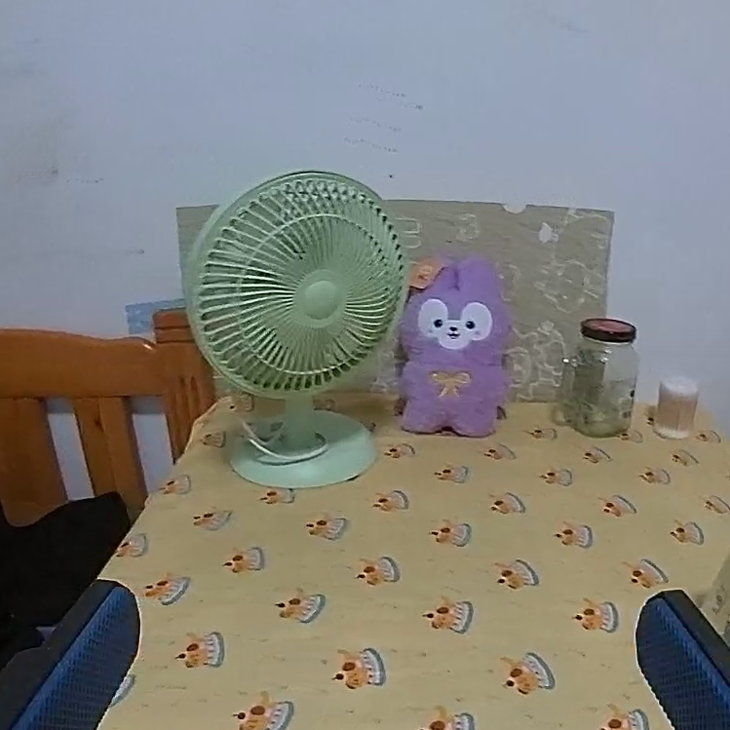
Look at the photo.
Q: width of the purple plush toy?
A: About 0.128 m across.
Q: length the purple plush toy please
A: It comes to about 0.221 m.
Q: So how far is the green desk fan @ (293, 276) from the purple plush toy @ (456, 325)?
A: It's about 0.277 m.
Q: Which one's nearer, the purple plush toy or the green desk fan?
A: The green desk fan, I think.
